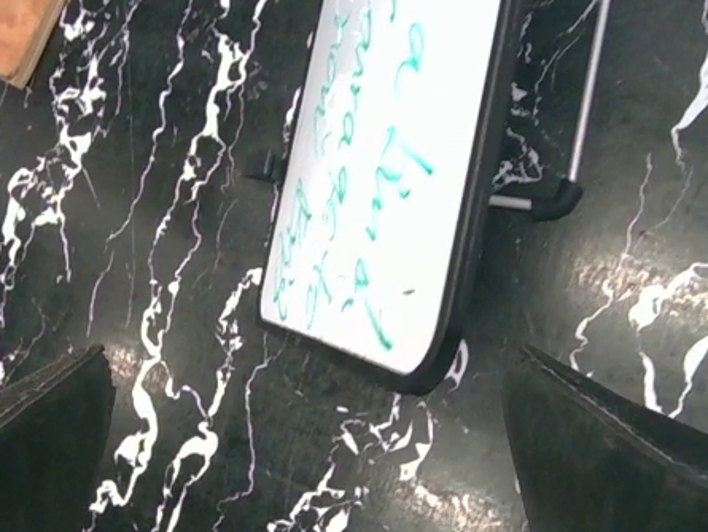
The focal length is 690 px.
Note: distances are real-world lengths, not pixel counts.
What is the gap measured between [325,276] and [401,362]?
0.083 m

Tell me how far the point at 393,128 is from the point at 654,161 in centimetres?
15.8

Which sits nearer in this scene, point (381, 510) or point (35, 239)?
point (381, 510)

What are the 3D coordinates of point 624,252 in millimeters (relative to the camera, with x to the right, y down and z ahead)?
(123, -6, 321)

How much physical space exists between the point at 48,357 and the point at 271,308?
18.5cm

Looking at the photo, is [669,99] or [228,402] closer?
[669,99]

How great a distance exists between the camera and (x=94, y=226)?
42.5 cm

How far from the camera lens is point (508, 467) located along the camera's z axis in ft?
1.065

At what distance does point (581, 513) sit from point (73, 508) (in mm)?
84

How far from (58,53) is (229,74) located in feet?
0.457

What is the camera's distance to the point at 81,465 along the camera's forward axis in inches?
4.79

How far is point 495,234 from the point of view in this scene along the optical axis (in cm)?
34.2

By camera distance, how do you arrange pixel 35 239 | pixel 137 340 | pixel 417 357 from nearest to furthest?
pixel 417 357 < pixel 137 340 < pixel 35 239

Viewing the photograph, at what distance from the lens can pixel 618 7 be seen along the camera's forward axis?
1.105 feet

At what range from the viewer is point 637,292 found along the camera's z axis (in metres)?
0.317

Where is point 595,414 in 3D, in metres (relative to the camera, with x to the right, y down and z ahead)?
(0.035, 0.022, 0.102)

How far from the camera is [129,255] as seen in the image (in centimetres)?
41.3

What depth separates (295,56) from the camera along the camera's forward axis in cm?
39.3

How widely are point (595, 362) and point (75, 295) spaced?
0.304 metres

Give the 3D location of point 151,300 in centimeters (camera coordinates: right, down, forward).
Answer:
(-12.0, 2.0, 40.3)

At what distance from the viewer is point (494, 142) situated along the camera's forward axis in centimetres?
16.6

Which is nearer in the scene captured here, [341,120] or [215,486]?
[341,120]

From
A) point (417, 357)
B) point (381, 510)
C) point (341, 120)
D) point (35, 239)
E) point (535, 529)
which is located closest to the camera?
point (535, 529)
